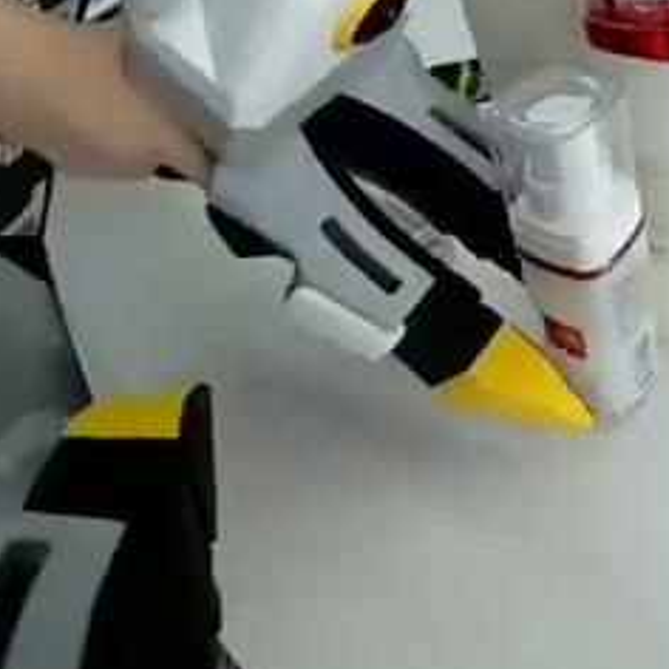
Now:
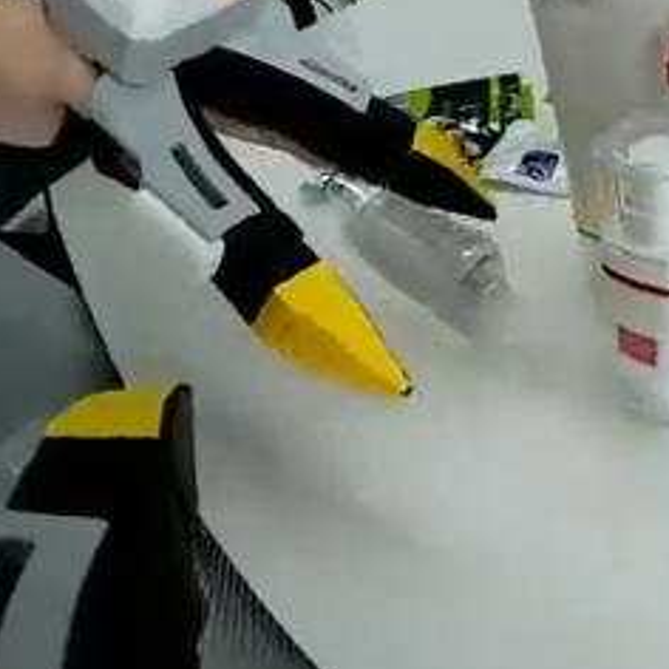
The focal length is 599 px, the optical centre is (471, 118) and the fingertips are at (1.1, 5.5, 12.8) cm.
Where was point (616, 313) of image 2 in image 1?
[540, 301]
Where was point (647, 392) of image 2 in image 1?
[585, 390]
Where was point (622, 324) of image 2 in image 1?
[547, 314]
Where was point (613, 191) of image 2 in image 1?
[520, 162]
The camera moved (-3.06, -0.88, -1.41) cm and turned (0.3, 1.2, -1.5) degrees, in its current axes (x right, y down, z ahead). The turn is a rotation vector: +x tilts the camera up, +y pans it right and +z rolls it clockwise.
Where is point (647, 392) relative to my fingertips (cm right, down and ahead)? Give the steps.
Match in image 1: (585, 390)
Lens distortion: too large to triangulate
Estimated depth: about 18.4 cm
Right of the camera: about 6.1 cm
Down from the camera: about 9.4 cm
Offset = (right, down, depth) - fingertips = (6.1, 9.4, 18.4) - (1.1, 5.5, 12.8) = (5.0, 3.9, 5.6) cm
Between the fingers? no
